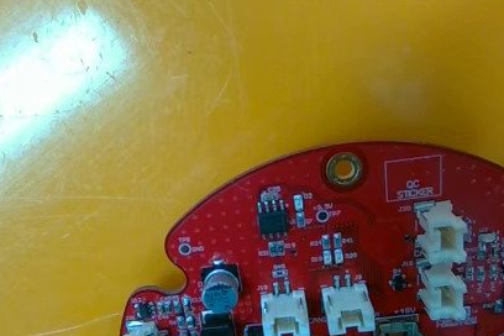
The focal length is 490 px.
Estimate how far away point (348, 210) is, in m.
0.087
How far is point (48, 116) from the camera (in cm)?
9.5
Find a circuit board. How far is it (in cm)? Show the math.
Position in the image: (278, 283)
Edges: (121, 335), (502, 335)
Apparent size = 502 - 121 = 381 px
Physical size ≈ 7.5 cm
Distance = focal length * physical size / apparent size = 490 * 7.5 / 381 = 9.6 cm
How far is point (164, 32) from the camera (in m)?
0.092
